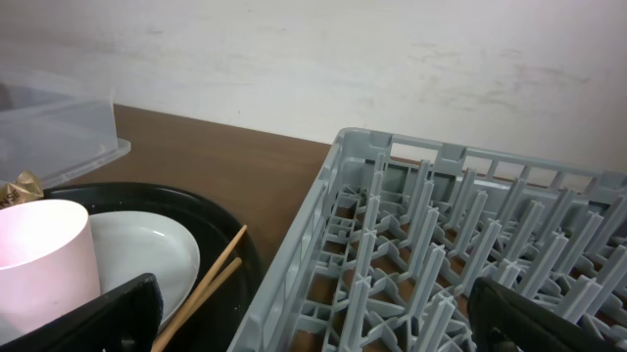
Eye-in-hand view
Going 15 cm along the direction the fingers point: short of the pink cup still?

no

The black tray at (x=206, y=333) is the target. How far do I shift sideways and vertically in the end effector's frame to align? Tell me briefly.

Move 8.7 cm to the left and 15.7 cm down.

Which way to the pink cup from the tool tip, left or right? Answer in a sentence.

In the photo, the pink cup is found to the left of the gripper.

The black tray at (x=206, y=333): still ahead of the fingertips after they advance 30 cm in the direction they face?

no

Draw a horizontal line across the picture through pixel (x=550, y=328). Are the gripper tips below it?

No.

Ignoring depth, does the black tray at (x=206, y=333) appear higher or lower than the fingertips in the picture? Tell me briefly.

The black tray at (x=206, y=333) is lower in the picture.

